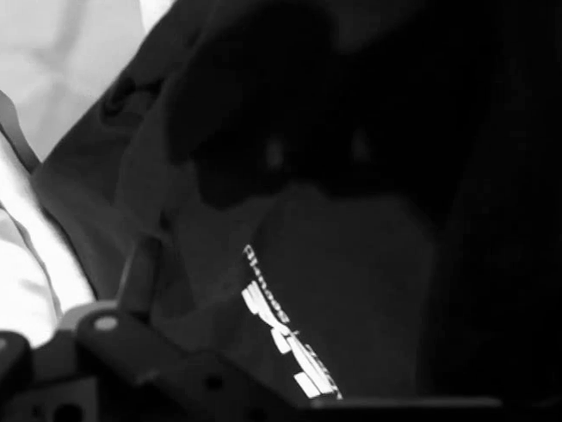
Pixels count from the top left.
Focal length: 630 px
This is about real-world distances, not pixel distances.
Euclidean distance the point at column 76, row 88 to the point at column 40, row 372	0.211m
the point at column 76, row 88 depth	0.292m
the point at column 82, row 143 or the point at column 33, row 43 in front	the point at column 82, row 143
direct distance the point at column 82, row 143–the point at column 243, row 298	0.080m
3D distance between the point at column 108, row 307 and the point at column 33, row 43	0.208m
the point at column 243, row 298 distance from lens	0.225m
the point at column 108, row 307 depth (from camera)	0.118m
